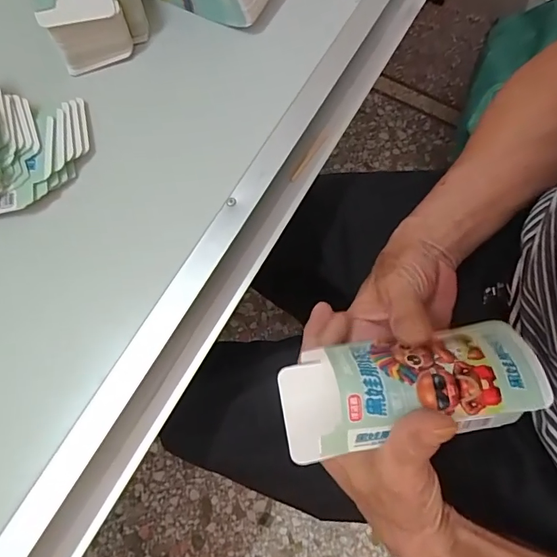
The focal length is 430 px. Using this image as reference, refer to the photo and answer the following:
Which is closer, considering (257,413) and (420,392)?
(420,392)

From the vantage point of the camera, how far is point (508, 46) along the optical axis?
3.070ft

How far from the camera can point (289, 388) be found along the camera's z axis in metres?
0.284

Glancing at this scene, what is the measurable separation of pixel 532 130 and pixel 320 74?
18.5 cm

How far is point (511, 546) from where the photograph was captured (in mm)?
281

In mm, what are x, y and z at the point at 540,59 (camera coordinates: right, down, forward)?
(217, -183, 346)

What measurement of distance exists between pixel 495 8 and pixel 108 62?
150.9 cm

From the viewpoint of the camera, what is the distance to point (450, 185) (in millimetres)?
356

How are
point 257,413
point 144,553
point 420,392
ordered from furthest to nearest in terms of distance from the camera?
1. point 144,553
2. point 257,413
3. point 420,392

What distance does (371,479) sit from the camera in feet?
0.881

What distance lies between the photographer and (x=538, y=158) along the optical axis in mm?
338

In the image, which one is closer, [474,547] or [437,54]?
[474,547]

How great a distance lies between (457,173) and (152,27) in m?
0.365

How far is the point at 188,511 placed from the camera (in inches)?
36.59

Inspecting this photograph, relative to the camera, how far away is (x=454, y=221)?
1.144 feet

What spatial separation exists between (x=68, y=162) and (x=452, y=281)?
33.2cm

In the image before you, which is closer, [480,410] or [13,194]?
[480,410]

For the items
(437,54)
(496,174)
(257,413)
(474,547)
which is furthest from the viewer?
(437,54)

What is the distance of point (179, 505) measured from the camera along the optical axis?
0.934 meters

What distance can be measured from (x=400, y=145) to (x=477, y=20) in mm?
594

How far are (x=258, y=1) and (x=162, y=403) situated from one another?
37.4cm

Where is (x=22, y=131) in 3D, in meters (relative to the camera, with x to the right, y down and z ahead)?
(-0.217, -0.125, 0.352)

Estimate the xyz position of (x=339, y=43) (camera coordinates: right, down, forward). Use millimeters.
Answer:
(58, -226, 396)
